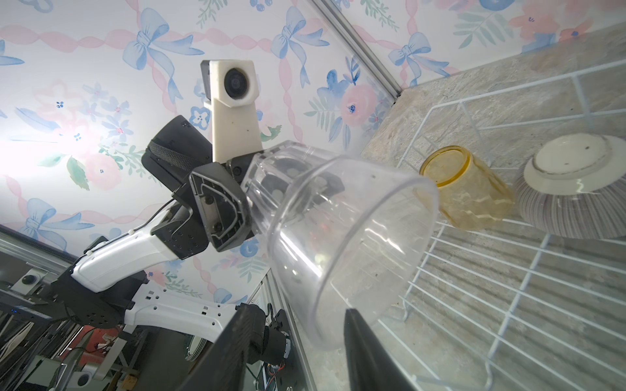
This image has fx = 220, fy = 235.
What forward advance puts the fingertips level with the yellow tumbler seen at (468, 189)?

About 179 mm, forward only.

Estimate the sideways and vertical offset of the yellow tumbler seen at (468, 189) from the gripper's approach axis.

It's 214 mm to the right and 27 mm down.

